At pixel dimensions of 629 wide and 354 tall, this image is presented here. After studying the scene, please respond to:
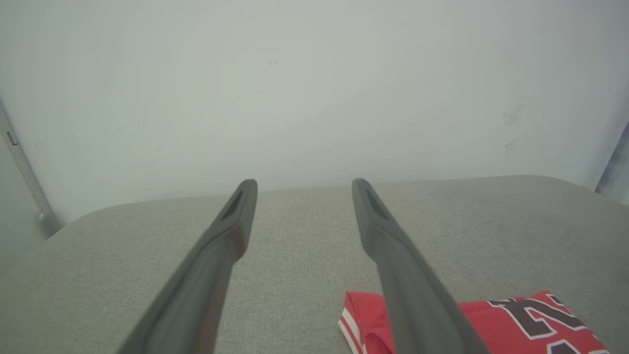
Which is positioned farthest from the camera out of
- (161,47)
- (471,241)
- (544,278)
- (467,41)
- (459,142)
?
(459,142)

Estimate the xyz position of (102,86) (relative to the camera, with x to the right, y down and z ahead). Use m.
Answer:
(-0.503, -0.195, 0.556)

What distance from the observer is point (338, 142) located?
0.684 meters

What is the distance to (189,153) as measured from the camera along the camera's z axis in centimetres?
64.6

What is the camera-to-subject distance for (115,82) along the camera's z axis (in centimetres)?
55.6

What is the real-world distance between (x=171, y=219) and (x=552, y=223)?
0.632 m

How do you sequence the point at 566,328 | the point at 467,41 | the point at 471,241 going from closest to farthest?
the point at 566,328, the point at 471,241, the point at 467,41

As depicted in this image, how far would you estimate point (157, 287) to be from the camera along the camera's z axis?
0.883 feet

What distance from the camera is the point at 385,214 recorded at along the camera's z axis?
8.3 cm

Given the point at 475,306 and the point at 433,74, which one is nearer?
the point at 475,306

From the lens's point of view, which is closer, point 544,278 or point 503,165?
point 544,278

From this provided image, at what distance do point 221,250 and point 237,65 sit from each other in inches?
23.52

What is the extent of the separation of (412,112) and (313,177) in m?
0.338

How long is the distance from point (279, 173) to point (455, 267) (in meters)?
0.497

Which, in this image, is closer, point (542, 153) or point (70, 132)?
point (70, 132)

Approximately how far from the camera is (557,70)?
70.1cm

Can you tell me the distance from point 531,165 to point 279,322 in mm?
1003

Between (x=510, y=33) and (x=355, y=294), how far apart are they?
32.22 inches

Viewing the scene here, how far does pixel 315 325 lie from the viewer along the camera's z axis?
0.231 metres

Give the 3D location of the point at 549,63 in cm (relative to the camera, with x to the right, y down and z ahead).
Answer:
(70.7, -31.6, 68.9)

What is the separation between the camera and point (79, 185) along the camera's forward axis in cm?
64.8

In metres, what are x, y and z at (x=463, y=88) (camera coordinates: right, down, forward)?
(0.427, -0.229, 0.681)

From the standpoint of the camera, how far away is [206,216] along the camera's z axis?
41.3cm
